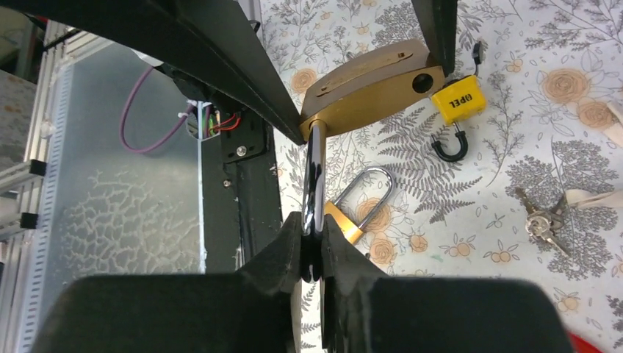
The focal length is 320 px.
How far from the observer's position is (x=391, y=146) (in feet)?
1.230

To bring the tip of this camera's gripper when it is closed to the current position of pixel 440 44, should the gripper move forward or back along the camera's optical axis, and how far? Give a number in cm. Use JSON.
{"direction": "back", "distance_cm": 3.0}

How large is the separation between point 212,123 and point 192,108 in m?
0.056

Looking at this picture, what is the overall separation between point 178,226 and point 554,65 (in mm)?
504

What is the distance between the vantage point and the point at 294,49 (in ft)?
1.538

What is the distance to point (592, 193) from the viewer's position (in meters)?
0.289

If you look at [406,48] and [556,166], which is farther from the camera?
[556,166]

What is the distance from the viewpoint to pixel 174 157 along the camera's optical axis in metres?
0.499

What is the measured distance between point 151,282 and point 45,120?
2.822ft

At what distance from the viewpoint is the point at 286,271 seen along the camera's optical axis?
0.080 m

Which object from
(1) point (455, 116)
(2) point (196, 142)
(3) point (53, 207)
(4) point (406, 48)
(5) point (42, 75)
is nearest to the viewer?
(4) point (406, 48)

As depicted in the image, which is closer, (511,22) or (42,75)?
(511,22)

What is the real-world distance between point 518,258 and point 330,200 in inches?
7.88

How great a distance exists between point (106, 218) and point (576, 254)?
0.627 metres

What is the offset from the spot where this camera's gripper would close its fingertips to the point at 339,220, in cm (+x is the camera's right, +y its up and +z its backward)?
(2.9, -2.8, -21.0)

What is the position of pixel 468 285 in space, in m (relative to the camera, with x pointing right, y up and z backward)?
(0.016, -0.011, -0.034)

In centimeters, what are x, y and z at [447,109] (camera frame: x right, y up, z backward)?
(14.1, 7.5, -33.6)

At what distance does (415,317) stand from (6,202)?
892 millimetres

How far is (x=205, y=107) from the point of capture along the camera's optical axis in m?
0.504

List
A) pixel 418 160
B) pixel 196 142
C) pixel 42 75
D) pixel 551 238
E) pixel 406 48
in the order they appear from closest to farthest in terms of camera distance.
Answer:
1. pixel 406 48
2. pixel 551 238
3. pixel 418 160
4. pixel 196 142
5. pixel 42 75

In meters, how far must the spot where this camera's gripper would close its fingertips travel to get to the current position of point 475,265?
0.236

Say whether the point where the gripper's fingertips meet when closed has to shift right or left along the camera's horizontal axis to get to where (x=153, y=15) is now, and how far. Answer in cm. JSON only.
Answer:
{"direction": "left", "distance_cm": 4.2}

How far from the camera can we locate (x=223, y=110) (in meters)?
0.455

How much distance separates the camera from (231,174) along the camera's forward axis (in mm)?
446

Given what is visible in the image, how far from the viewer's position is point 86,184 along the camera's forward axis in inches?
22.31

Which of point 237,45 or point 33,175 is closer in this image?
point 237,45

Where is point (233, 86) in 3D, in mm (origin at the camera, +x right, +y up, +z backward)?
(-30, 34, -116)
